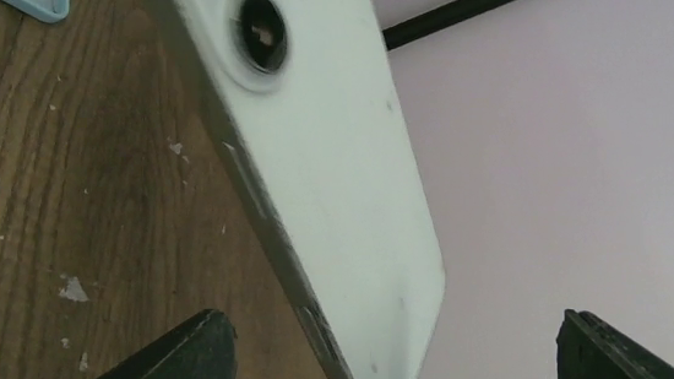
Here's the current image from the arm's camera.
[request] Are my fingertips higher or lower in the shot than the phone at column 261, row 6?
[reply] The fingertips are lower in the shot.
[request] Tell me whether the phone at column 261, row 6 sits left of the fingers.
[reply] yes
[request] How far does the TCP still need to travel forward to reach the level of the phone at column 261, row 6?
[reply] I'd say 22 millimeters.
